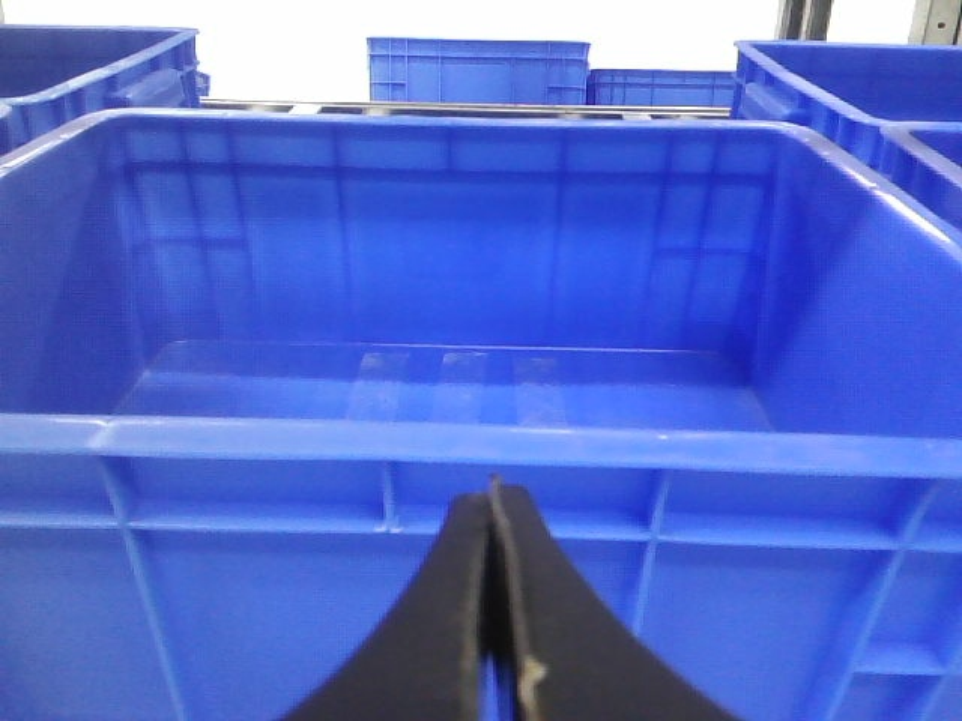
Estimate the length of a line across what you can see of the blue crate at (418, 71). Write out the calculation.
True size ≈ 42.1 cm
Edge pixels: (369, 69), (586, 73)
Size in pixels = √((586 - 369)² + (73 - 69)²) = 217 px
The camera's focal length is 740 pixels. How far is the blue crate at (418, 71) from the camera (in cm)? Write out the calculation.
Distance = focal length · true size / size in pixels = 740 · 42.1 / 217 = 143.6 cm
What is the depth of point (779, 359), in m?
0.446
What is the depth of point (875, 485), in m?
0.184
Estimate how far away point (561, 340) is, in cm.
51.6
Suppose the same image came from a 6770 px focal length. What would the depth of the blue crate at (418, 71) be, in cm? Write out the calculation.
Distance = focal length · true size / size in pixels = 6770 · 42.1 / 217 = 1313.4 cm
